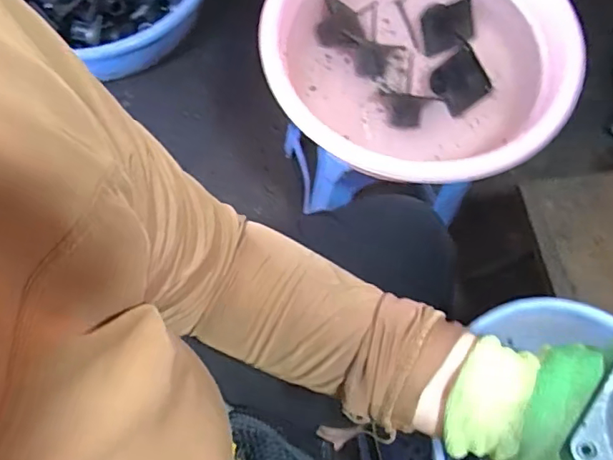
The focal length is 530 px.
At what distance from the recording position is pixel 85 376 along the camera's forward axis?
0.162m

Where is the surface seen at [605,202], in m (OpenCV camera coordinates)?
(0.444, -0.042, 0.813)

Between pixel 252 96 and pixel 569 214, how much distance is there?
82.1 centimetres

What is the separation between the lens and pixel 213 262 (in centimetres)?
33.0

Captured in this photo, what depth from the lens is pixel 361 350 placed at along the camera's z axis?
0.326 m

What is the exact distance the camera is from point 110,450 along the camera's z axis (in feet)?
0.541

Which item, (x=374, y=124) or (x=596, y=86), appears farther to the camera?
(x=596, y=86)

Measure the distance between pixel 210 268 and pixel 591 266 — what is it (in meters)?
0.647

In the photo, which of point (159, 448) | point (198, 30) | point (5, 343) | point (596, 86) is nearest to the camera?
point (5, 343)

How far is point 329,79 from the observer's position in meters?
0.816

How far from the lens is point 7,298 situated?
15.3 centimetres

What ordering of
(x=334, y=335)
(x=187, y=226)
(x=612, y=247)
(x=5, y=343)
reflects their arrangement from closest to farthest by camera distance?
(x=5, y=343) → (x=187, y=226) → (x=334, y=335) → (x=612, y=247)

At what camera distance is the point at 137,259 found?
0.207m

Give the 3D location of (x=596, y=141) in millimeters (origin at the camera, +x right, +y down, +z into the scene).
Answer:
(744, -229, 1399)

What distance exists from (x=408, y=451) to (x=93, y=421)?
2.462 feet

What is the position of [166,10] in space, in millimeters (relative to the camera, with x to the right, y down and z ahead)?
(-334, -522, 1225)

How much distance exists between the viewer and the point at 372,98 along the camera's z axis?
2.651ft

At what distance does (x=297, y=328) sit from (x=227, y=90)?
112.2 cm

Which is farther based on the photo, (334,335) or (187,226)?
(334,335)

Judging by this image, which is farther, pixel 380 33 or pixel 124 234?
pixel 380 33

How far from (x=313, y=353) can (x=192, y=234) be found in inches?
4.39

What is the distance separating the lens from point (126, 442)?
17.2 cm

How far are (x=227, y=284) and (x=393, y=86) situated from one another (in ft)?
1.933
